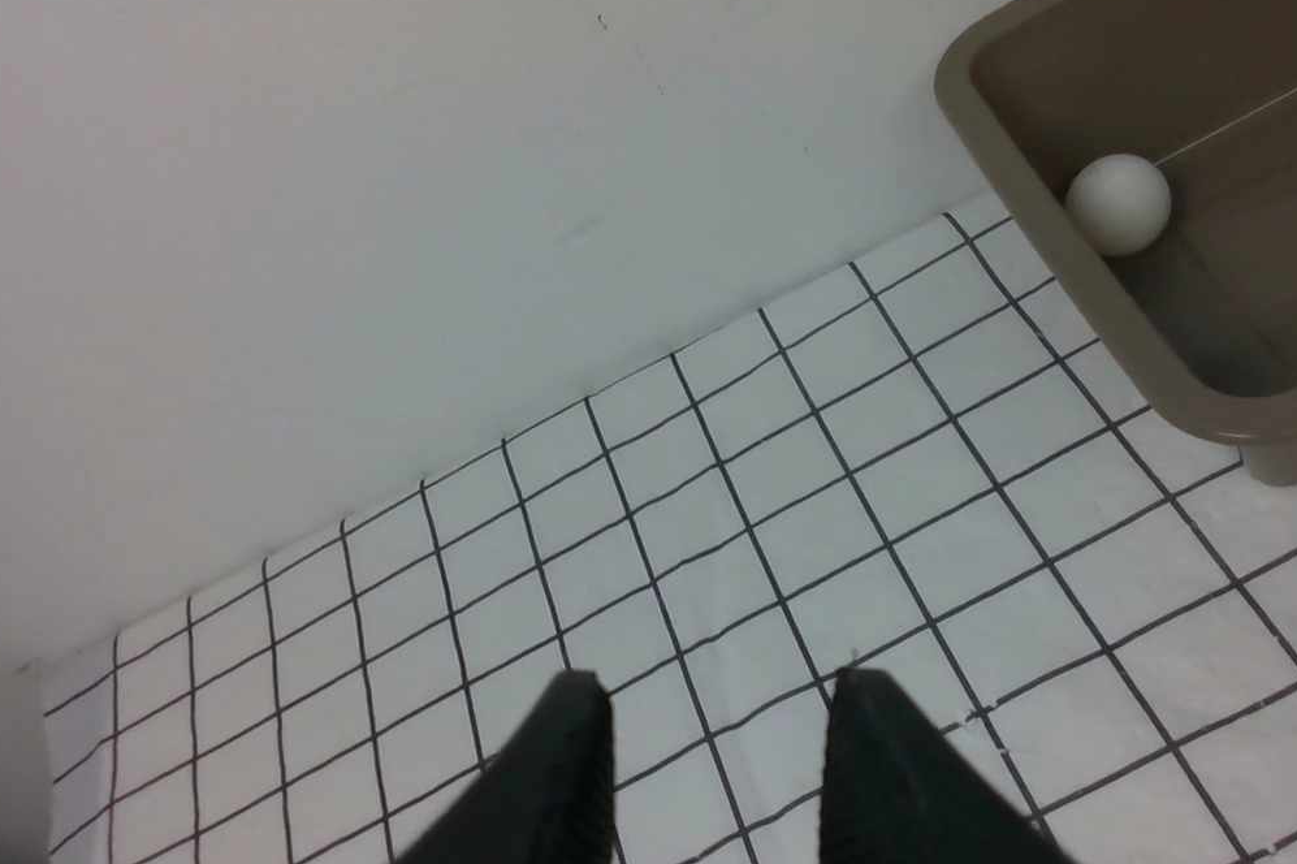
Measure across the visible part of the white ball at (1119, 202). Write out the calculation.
True span ≈ 4.0 cm
Edges: (1085, 168), (1155, 238)
Span in pixels = √((1155 - 1085)² + (238 - 168)²) = 99 px
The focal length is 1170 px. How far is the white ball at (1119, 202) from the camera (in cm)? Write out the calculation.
Depth = focal length · true span / span in pixels = 1170 · 4.0 / 99 = 47.3 cm
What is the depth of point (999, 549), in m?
0.443
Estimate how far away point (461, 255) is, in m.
0.508
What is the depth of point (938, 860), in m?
0.081
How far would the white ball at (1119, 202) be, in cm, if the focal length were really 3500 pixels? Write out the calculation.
Depth = focal length · true span / span in pixels = 3500 · 4.0 / 99 = 141.4 cm
